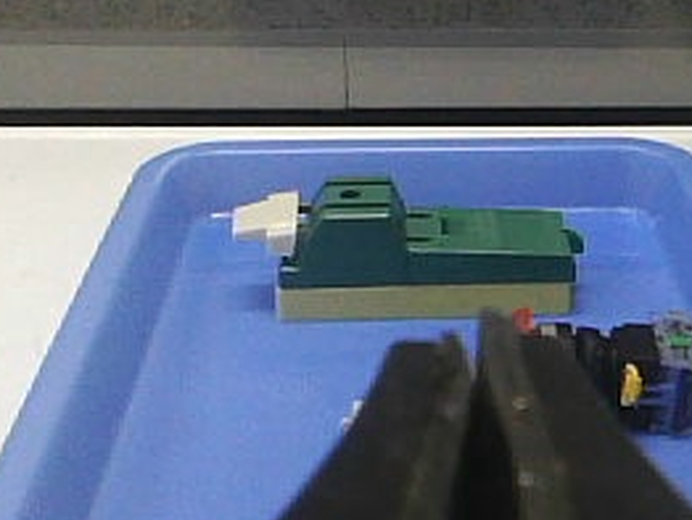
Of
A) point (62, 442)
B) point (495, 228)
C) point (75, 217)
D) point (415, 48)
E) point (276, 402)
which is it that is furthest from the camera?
point (415, 48)

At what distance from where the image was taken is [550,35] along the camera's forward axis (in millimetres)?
705

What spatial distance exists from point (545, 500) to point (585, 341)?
380 millimetres

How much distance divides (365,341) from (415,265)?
0.036 meters

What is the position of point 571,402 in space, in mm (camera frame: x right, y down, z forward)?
(17, 11, 99)

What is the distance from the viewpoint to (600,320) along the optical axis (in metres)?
0.534

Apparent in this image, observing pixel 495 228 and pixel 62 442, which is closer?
pixel 62 442

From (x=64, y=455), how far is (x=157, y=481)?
0.113 ft

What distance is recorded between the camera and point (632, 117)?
0.729 metres

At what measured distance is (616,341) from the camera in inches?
18.11

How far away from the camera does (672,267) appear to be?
0.567 m

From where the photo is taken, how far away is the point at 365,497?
0.292 feet

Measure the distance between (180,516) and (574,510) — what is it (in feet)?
1.194

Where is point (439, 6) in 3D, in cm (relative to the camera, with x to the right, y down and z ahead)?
(5.1, -13.9, 70.0)

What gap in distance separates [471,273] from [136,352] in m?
0.134

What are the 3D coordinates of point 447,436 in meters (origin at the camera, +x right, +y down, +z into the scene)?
(0.008, 0.013, 0.099)

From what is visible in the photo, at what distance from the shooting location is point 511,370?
0.348 ft

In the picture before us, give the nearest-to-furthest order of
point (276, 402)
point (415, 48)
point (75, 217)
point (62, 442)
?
point (62, 442), point (276, 402), point (75, 217), point (415, 48)

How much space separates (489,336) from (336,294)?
418 mm

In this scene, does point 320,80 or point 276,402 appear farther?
point 320,80

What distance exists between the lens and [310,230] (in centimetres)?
52.3

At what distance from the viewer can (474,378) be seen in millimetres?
117

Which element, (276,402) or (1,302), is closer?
(276,402)
